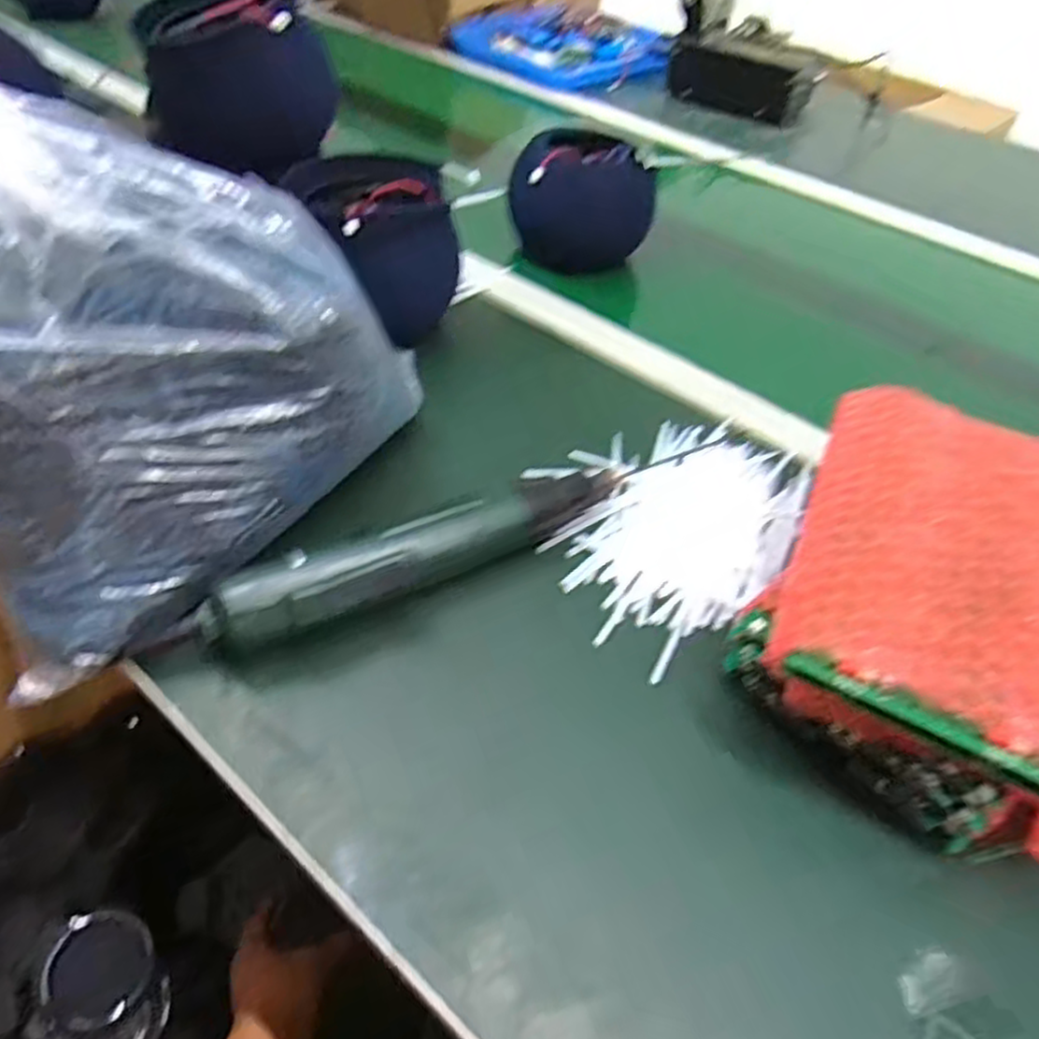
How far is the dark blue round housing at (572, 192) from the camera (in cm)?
68.4
